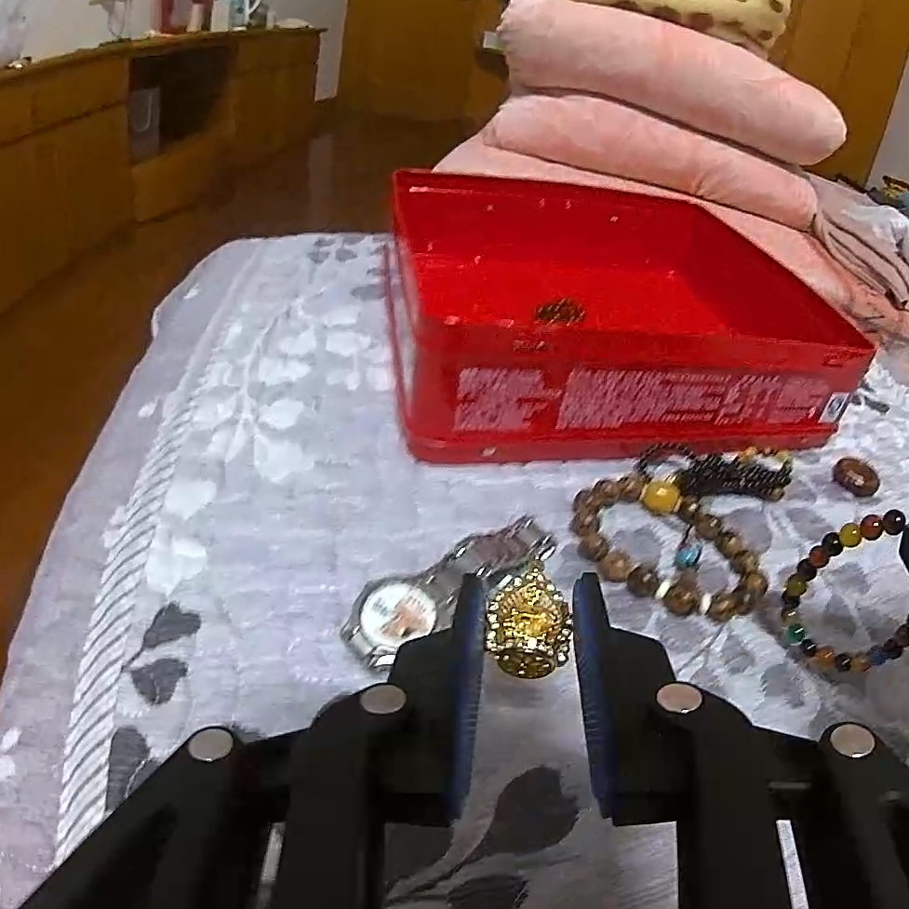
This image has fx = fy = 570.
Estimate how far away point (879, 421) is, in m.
0.35
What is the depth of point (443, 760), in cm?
6.8
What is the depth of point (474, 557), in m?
0.19
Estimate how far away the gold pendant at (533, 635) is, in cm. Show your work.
Physical size ≈ 2.4 cm
Edge pixels: (501, 584), (555, 670)
Size in pixels = √((555 − 501)² + (670 − 584)²) = 102 px
Distance = focal length × physical size ÷ size in pixels = 570 × 2.4 ÷ 102 = 13.4 cm
